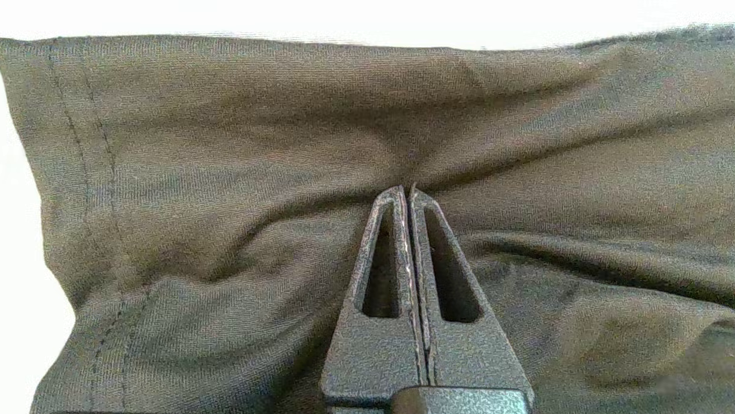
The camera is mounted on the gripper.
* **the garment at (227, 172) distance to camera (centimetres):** 12.1
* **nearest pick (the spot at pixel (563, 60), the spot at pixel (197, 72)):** spot at pixel (197, 72)
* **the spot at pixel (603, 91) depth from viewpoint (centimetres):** 14.0
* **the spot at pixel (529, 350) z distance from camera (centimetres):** 13.8
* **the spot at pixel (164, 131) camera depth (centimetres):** 11.7
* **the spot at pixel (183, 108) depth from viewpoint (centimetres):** 11.5
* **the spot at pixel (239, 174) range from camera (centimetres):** 12.1
